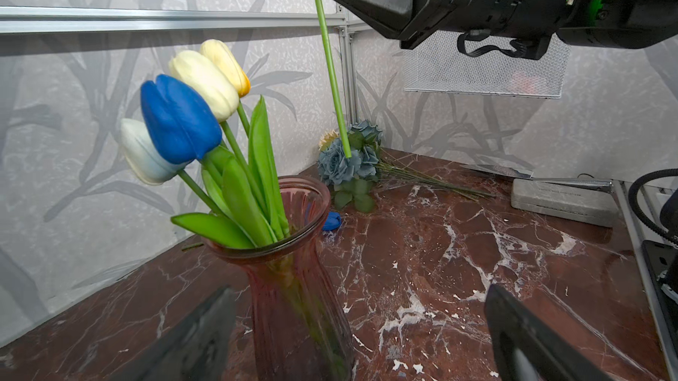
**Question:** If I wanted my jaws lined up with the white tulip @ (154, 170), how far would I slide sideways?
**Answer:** Maybe 5.3 in to the left.

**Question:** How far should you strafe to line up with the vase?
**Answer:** About 2.0 in to the left, I think.

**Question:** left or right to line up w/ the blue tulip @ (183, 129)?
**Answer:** Left, I think.

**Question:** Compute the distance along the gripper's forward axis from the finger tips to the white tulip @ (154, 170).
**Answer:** 3.2 in or so.

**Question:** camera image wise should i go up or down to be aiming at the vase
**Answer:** Down.

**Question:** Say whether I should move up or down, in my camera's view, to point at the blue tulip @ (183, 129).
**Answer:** Up in the wrist-cam view.

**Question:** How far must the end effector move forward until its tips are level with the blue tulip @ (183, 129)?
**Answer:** 2.2 in along the approach axis.

